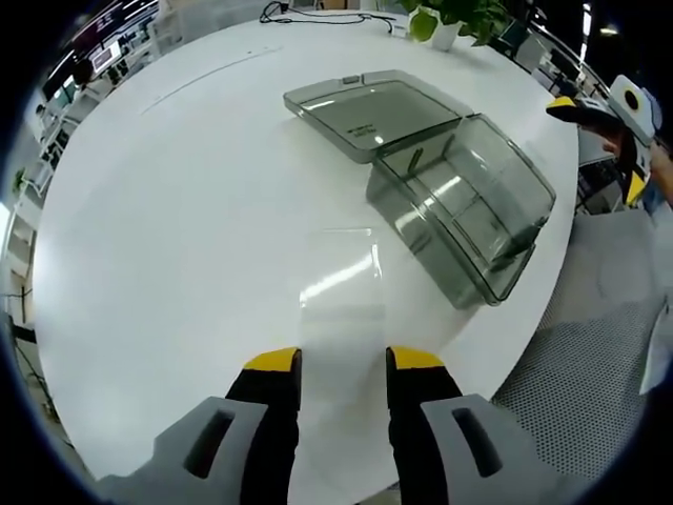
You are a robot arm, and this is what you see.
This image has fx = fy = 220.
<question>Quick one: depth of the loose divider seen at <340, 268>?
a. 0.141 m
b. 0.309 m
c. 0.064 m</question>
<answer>a</answer>
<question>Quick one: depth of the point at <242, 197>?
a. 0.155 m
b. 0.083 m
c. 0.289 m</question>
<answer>a</answer>
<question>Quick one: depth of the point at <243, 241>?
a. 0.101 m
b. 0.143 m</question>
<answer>b</answer>
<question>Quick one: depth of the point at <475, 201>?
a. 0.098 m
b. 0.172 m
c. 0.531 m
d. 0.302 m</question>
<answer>b</answer>
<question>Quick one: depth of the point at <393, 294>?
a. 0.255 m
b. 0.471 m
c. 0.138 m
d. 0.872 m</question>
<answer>c</answer>
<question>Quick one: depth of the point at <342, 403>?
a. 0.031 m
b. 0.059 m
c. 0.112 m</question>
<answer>c</answer>
